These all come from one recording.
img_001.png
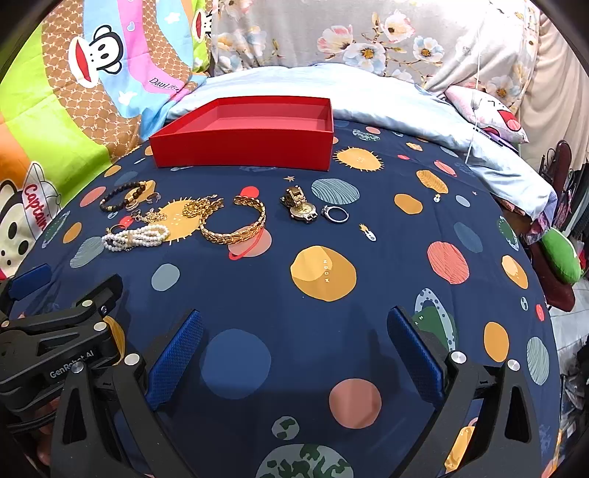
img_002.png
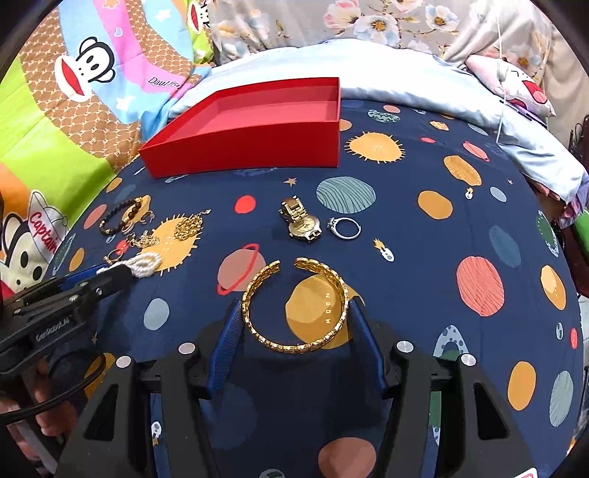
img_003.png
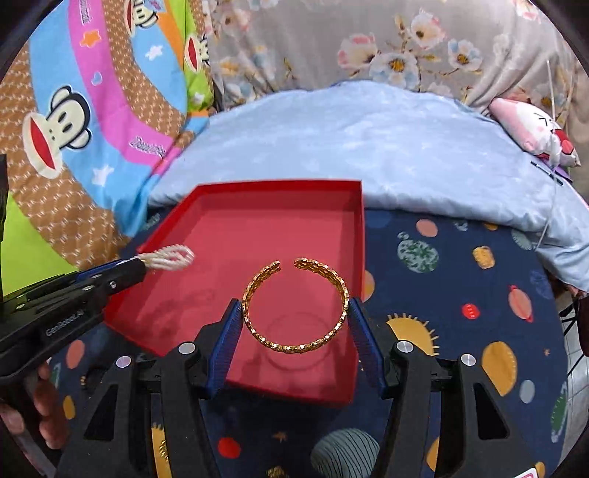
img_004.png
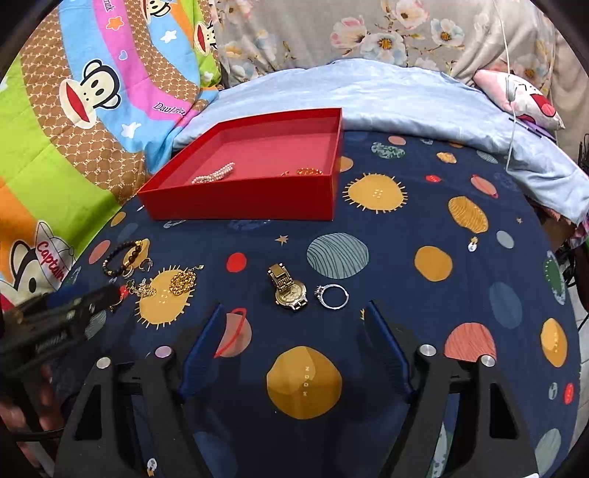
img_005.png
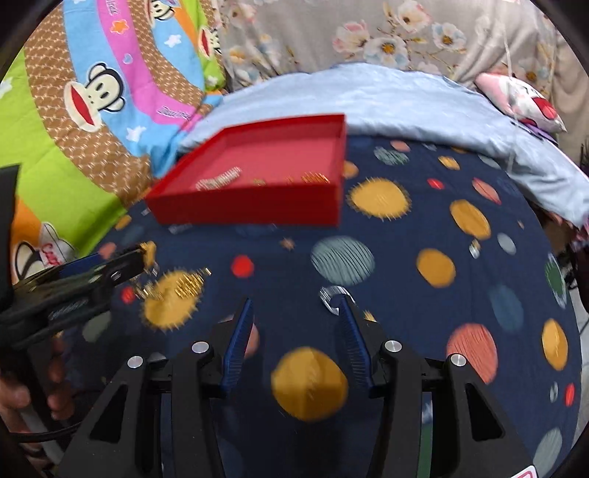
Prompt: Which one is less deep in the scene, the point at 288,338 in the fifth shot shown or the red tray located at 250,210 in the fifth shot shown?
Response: The point at 288,338 in the fifth shot shown

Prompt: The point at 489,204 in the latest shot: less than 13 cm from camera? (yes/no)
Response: No

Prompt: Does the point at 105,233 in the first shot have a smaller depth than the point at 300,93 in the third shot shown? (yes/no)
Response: Yes

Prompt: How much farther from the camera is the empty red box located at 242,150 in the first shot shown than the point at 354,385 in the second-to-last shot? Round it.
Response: 13 cm

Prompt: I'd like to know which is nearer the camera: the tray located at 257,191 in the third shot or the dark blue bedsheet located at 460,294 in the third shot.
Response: The dark blue bedsheet

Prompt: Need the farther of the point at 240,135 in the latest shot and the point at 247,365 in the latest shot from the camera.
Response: The point at 240,135 in the latest shot

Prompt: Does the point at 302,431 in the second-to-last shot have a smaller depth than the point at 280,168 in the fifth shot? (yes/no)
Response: Yes

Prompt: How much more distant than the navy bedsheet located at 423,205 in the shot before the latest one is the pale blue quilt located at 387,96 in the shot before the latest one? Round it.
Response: 24 cm

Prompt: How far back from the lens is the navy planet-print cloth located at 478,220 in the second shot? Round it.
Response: 16 cm

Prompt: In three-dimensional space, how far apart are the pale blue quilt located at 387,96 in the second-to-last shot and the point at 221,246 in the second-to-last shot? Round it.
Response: 54 cm

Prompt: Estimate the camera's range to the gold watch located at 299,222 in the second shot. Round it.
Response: 17 cm

